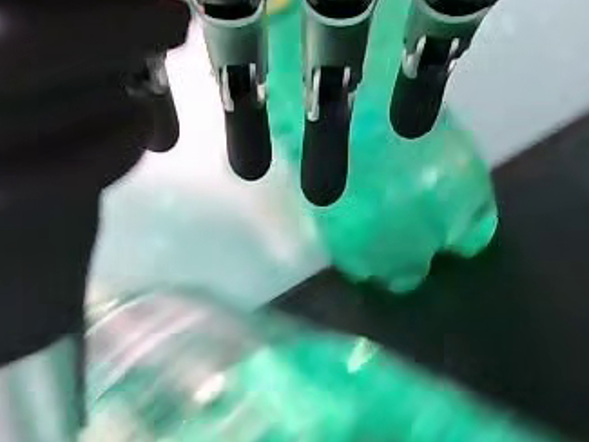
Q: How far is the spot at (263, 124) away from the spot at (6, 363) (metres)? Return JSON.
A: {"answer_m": 0.125}
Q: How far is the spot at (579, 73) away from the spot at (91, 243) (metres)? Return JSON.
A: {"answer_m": 0.394}
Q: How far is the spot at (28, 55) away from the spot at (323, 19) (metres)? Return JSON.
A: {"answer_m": 0.106}
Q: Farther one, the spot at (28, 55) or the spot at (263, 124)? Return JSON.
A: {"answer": "spot at (263, 124)"}
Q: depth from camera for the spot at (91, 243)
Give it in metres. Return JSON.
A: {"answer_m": 0.064}
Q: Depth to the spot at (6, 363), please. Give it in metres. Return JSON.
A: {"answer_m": 0.061}
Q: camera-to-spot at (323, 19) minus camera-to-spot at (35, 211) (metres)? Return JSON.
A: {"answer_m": 0.088}
